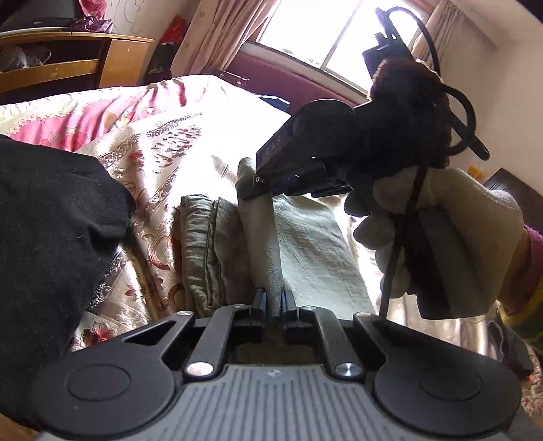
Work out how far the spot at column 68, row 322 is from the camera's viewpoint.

116 millimeters.

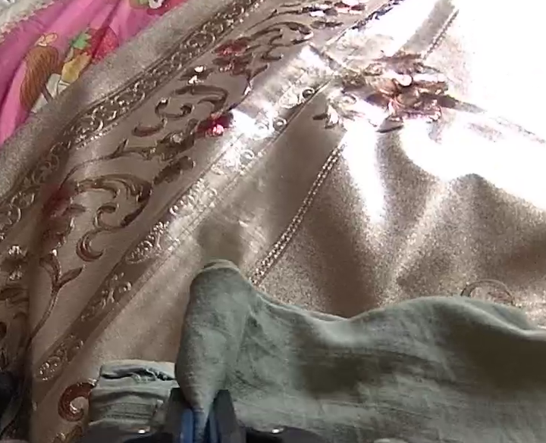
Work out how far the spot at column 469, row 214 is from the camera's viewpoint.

254 millimeters.

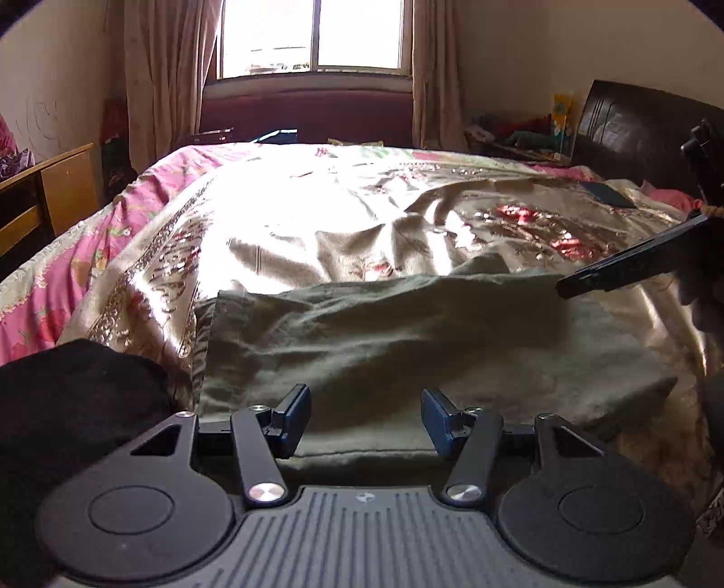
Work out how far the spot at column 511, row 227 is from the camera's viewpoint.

507 millimeters.

